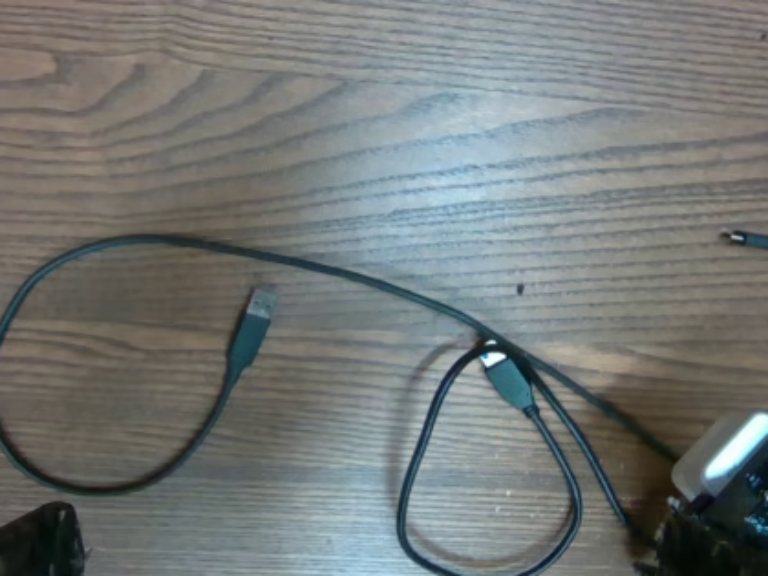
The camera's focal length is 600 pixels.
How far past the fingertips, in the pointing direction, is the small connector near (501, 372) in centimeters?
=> Something like 19.3 cm.
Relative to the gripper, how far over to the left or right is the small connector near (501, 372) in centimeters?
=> About 6.2 cm right, I think.
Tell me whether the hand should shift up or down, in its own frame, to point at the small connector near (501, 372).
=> Go down.
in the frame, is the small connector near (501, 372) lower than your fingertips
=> No.
